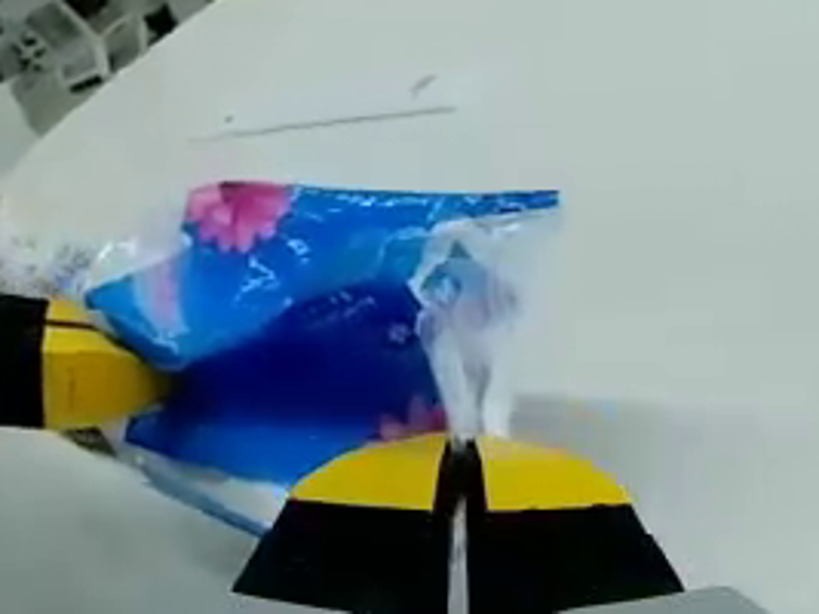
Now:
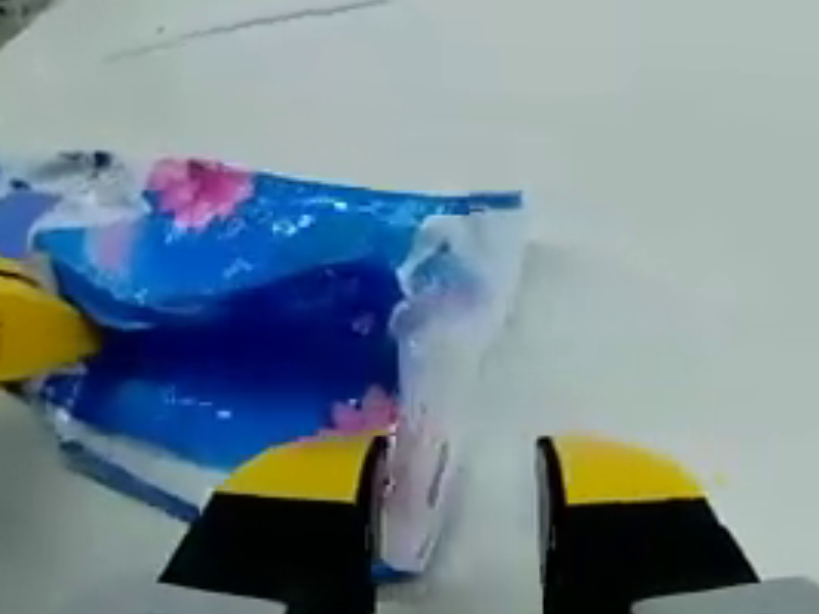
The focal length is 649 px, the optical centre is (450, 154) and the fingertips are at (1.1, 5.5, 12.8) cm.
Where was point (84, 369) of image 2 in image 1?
[159, 412]
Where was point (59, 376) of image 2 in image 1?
[137, 421]
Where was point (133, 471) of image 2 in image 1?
[219, 502]
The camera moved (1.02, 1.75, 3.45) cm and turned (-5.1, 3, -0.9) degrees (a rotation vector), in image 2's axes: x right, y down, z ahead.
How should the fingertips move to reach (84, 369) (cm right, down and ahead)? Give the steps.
Same point in image 1: (159, 412)
Lens distortion: too large to triangulate
Depth: about 16.9 cm
Right of the camera: about -11.3 cm
Down from the camera: about 6.6 cm
From the fingertips = (right, down, depth) - fingertips = (-11.3, 6.6, 16.9) - (1.1, 5.5, 12.8) = (-12.4, 1.1, 4.1) cm
Between the fingers? no
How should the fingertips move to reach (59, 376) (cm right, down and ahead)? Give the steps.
Same point in image 1: (137, 421)
Lens distortion: too large to triangulate
Depth: about 17.1 cm
Right of the camera: about -12.5 cm
Down from the camera: about 7.1 cm
From the fingertips = (right, down, depth) - fingertips = (-12.5, 7.1, 17.1) - (1.1, 5.5, 12.8) = (-13.6, 1.6, 4.3) cm
Between the fingers? no
